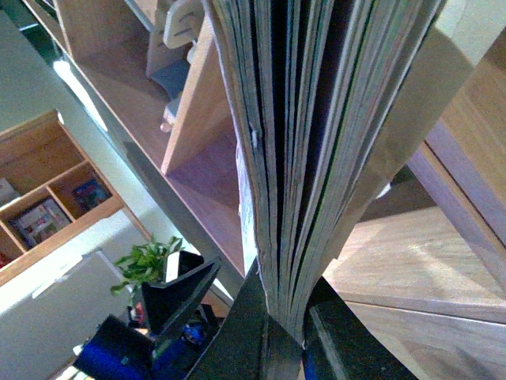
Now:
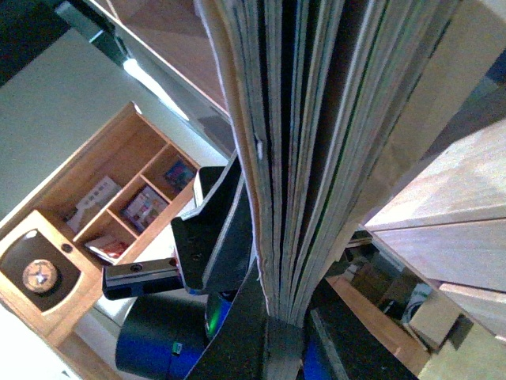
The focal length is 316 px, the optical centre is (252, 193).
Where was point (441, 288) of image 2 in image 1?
hidden
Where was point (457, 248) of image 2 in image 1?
hidden
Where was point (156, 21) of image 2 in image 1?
[108, 68]
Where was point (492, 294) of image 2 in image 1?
hidden
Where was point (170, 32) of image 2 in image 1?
[119, 81]
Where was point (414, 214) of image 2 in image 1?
hidden
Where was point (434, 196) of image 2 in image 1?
hidden
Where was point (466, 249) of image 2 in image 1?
hidden
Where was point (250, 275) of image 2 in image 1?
on the gripper
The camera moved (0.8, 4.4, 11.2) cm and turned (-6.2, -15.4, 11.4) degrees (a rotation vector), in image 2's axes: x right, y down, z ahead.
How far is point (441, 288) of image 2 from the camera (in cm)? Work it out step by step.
Match in image 1: hidden, so can't triangulate
Depth ≈ 58.2 cm
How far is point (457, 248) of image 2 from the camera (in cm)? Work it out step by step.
Match in image 1: hidden, so can't triangulate
Depth ≈ 41.5 cm
